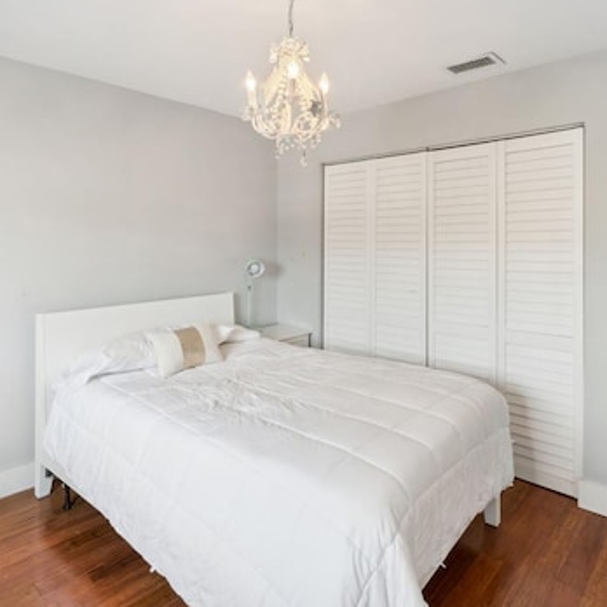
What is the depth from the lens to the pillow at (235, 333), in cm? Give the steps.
Edge pixels: (217, 335), (259, 332)
Physical size parallel to the image plane ≈ 29.2 cm
Size in pixels = sqrt((259 - 217)^2 + (335 - 332)^2) = 42 px
Focal length ≈ 450 px
Depth = focal length * physical size / size in pixels = 450 * 29.2 / 42 = 312.9 cm
